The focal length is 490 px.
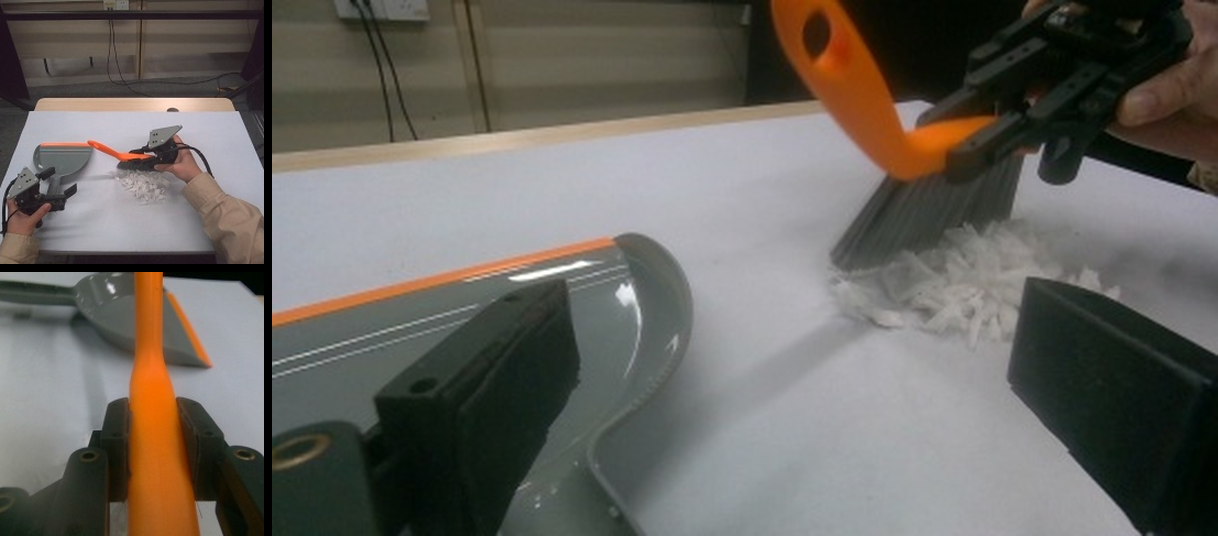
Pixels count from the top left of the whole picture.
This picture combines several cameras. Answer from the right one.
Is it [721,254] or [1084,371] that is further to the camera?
[721,254]

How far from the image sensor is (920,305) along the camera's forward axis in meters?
0.26

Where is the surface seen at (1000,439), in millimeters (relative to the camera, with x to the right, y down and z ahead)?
(102, 68, 193)

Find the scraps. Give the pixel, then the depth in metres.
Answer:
(962, 286), 0.279 metres

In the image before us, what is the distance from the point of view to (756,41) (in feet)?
5.12

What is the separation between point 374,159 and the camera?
37.7 cm

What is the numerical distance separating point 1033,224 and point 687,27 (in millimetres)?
1459

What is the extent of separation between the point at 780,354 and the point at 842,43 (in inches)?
5.16

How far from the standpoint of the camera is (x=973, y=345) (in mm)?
241

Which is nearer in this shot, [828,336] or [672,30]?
[828,336]

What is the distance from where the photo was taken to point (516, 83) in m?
1.33

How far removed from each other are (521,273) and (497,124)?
1.32 m

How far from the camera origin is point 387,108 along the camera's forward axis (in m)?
1.15

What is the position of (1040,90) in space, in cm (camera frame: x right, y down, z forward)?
(16.0, -9.6, 26.0)

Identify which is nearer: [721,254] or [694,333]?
[694,333]

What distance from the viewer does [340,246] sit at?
0.815 feet

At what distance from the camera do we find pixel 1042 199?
419 millimetres

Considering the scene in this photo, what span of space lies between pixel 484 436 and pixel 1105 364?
0.288 feet

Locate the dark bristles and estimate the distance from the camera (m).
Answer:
(928, 211), 0.269 m
